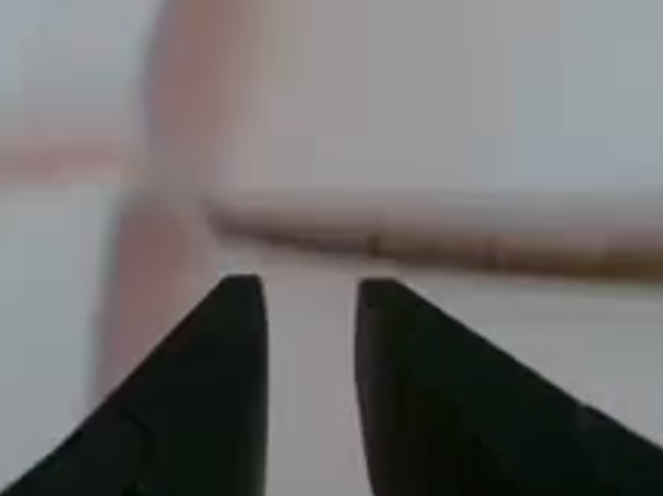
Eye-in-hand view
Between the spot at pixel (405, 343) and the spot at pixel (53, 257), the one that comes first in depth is the spot at pixel (405, 343).
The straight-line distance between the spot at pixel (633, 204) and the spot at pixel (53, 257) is 11.1 centimeters.
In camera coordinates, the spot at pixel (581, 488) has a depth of 6.6 centimeters.
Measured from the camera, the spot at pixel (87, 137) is 17.7 centimeters away.
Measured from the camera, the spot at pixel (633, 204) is 19.9 centimeters away.
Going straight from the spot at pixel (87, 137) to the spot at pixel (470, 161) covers 7.7 centimeters.
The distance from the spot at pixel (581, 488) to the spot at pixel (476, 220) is 13.8 centimeters.
